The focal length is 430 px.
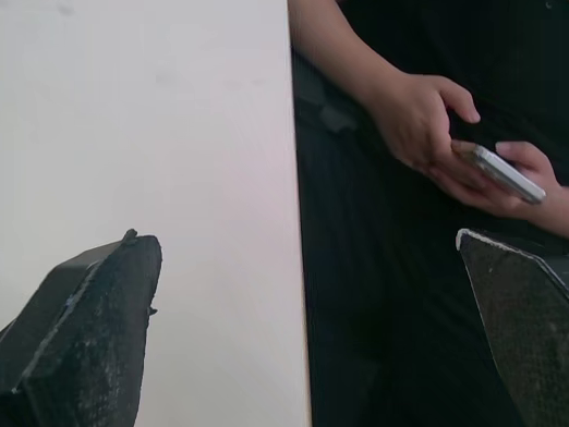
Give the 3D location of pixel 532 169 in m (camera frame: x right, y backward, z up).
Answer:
(0.256, -0.436, 0.046)

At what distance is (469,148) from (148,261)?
1.283 ft

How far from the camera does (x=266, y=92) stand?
234 millimetres

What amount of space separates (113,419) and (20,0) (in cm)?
20.9

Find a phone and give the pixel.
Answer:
[496, 171]

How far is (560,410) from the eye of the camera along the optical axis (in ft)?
0.218

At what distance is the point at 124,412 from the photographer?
75mm

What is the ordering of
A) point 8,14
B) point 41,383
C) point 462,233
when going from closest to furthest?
point 41,383
point 462,233
point 8,14

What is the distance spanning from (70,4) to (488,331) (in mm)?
232

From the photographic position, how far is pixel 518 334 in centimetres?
7.8

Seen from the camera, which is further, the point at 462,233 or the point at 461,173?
the point at 461,173

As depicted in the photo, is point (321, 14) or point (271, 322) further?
point (321, 14)

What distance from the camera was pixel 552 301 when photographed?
0.068 metres

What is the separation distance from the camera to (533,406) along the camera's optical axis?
7.3 centimetres

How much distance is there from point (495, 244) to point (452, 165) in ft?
1.255

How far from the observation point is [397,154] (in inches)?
20.21

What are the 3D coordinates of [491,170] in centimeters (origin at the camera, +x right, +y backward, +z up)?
(19.5, -40.1, 4.1)

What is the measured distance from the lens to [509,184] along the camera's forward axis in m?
0.406
